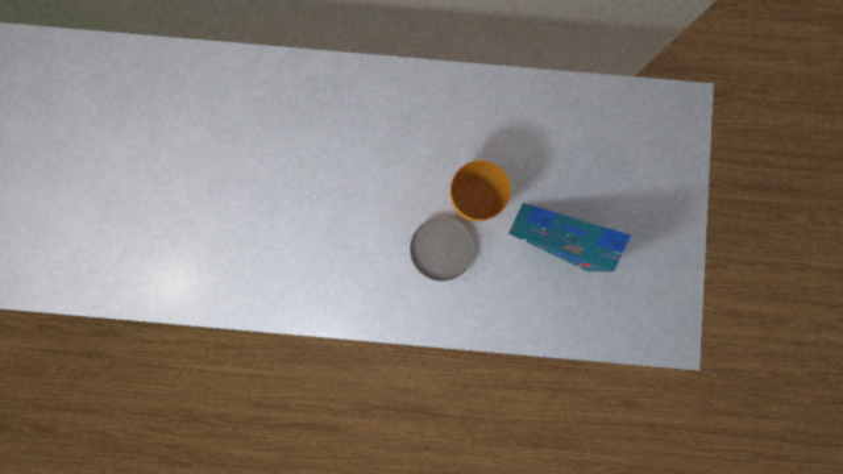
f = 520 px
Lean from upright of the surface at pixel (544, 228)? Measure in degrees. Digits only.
51
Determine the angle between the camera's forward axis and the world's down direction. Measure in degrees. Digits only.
4
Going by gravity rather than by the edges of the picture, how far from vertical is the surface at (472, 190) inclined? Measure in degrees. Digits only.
90
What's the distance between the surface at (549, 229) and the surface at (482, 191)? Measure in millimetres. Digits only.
135
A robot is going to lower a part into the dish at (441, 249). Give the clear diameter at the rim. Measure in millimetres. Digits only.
107
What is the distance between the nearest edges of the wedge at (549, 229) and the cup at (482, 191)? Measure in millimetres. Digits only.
43
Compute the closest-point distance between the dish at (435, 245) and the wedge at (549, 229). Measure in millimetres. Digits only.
66
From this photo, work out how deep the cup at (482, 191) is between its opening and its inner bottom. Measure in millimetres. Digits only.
89
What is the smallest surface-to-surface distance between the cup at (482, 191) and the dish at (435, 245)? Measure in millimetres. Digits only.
12
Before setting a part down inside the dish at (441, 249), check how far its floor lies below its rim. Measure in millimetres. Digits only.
14
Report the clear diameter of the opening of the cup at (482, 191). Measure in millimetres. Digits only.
93
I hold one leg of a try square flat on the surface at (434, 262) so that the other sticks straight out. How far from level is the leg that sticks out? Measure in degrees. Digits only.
90
